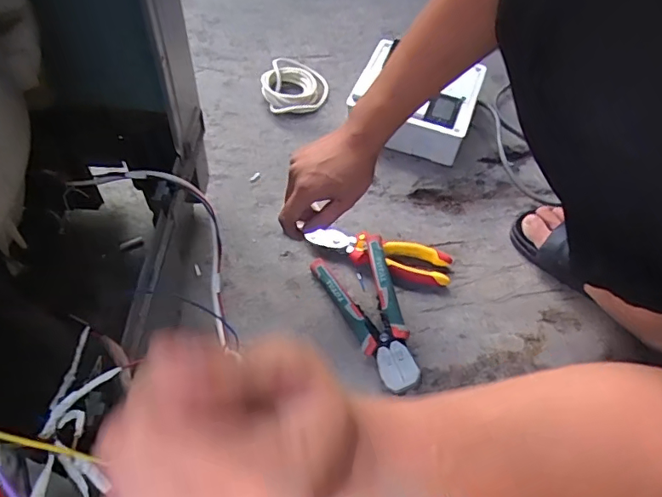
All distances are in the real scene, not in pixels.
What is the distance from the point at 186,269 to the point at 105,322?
0.119 metres

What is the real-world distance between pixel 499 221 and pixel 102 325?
22.78 inches

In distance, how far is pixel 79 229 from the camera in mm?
680

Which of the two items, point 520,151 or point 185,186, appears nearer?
point 185,186

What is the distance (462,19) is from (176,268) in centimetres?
44.0

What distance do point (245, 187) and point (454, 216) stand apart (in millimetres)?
322

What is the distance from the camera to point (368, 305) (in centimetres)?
68.1

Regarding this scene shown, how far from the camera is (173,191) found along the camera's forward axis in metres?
0.550

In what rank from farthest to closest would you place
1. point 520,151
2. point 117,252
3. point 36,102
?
point 520,151 > point 117,252 > point 36,102

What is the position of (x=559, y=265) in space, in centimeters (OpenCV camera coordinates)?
(31.0, 2.4, 69.7)

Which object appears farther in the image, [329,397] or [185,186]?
[185,186]

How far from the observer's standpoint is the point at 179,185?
0.556 metres

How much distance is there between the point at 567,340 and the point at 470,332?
0.126 metres

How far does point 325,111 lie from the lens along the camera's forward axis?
35.46 inches

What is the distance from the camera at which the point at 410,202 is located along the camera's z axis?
79.5 centimetres

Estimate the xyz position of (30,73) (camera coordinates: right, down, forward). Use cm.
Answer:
(-27.1, -15.8, 46.3)

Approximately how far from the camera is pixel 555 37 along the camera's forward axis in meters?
0.418

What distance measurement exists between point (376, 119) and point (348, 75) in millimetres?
480

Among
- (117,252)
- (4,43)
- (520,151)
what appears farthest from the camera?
(520,151)

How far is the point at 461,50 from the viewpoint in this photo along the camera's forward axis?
1.636ft

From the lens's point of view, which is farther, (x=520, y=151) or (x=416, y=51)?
(x=520, y=151)

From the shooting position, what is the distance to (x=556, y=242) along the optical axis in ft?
2.315

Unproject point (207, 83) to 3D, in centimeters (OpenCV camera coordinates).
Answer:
(-22.3, -29.6, 92.4)
